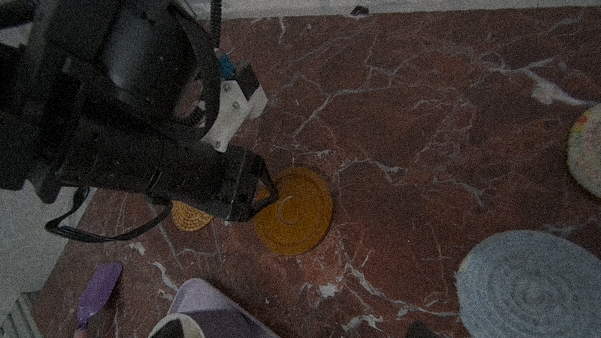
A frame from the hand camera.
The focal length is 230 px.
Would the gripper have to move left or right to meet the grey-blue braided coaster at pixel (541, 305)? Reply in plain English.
Hmm, right.
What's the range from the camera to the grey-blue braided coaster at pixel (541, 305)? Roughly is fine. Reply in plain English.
It's roughly 7 inches from the lens.
